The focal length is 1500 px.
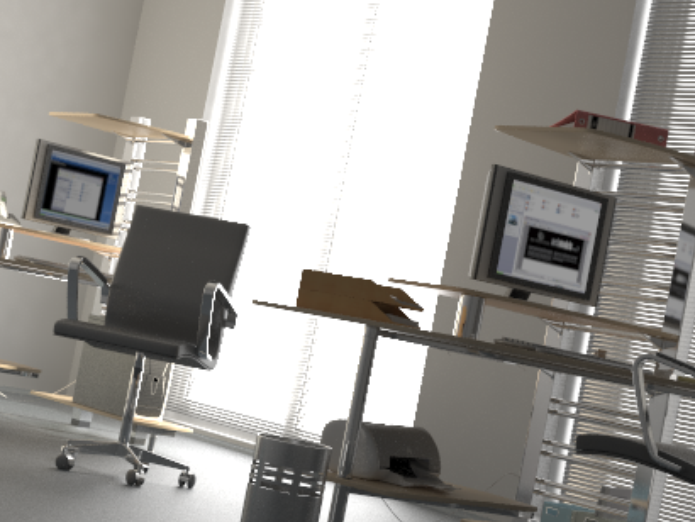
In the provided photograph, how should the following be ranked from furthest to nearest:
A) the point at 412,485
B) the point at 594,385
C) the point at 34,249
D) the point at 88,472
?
the point at 34,249 > the point at 594,385 > the point at 88,472 > the point at 412,485

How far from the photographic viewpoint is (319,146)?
26.3ft

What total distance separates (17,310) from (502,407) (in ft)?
10.9

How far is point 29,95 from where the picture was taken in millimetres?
8582

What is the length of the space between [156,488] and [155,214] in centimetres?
117

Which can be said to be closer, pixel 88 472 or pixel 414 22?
pixel 88 472

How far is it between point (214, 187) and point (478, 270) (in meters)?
3.87

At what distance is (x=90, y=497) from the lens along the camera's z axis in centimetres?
487

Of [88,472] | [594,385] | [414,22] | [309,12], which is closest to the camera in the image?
[88,472]

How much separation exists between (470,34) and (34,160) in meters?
2.14

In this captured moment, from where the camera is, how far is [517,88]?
686 centimetres

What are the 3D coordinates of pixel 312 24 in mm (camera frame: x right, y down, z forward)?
(-193, -1289, 8217)

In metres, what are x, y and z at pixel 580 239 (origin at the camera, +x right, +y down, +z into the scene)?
(0.77, -0.07, 5.04)

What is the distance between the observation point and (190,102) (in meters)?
8.56

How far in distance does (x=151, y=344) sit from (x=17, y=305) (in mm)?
3519

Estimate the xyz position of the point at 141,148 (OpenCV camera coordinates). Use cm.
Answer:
(-103, -56, 745)

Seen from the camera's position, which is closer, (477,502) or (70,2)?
(477,502)

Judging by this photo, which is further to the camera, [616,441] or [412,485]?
[412,485]

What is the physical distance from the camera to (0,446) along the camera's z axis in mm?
5803

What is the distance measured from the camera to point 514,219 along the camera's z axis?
193 inches

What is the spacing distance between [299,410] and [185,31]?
95.2 inches

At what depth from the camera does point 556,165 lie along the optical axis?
6625mm

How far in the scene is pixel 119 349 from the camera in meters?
5.75
